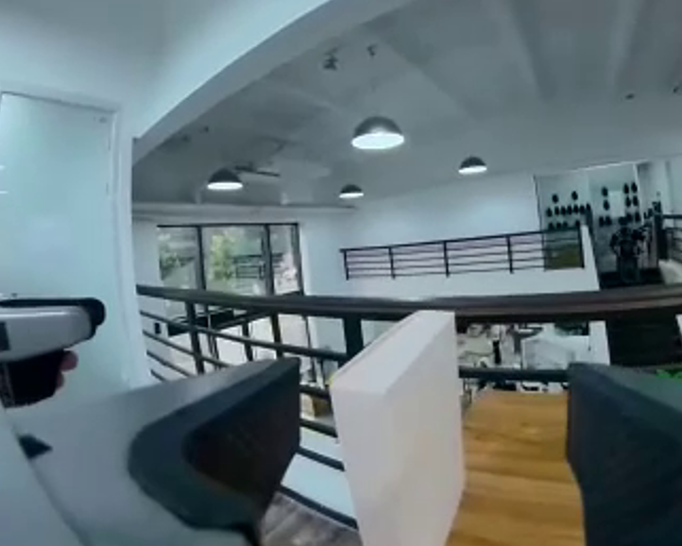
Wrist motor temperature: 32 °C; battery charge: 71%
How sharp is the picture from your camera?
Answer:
Somewhat blurry and grainy
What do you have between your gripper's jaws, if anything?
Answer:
There is a white, flat, box-like object between the jaws, though it's not clear whether they are gripping it.
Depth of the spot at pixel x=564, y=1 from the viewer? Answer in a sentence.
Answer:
The distance between the lens and the spot at pixel x=564, y=1 is 2.01 m.
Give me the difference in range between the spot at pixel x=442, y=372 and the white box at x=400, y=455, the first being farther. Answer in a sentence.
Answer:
The front-to-back separation from the white box at x=400, y=455 back to the spot at pixel x=442, y=372 is 0.12 m.
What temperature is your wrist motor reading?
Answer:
My wrist motor is reading 32 °C.
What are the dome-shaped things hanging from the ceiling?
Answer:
Pendant lamps
